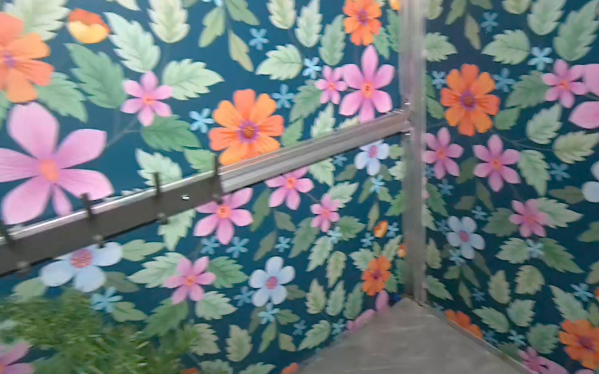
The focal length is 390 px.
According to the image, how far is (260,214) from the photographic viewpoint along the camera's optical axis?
0.67 m

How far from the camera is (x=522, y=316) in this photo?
27.73 inches

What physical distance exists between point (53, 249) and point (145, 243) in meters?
0.11

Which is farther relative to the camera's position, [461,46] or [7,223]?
[461,46]

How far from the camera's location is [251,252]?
682 millimetres

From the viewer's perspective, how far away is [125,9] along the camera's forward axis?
0.49 m

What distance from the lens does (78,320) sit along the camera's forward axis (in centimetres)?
35.9

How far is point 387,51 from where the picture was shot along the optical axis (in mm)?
697

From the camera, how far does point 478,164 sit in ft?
2.24

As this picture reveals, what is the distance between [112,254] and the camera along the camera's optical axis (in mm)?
569

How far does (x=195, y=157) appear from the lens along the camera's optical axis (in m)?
0.58

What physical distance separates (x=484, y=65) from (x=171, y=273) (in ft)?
1.90

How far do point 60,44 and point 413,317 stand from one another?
76.1cm

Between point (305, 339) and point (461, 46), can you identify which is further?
point (305, 339)

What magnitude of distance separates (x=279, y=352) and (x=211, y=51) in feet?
1.71

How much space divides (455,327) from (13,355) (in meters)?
0.73

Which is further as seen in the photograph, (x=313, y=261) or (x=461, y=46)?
(x=313, y=261)

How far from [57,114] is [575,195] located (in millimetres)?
703

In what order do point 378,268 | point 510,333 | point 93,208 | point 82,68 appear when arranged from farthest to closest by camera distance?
point 378,268 → point 510,333 → point 93,208 → point 82,68

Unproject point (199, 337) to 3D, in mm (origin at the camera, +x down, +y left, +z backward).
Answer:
(228, 157, -671)

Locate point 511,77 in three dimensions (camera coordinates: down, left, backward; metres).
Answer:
(-0.163, -0.336, -0.581)

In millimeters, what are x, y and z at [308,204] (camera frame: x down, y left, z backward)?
(30, -19, -714)

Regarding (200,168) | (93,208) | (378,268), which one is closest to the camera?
(93,208)
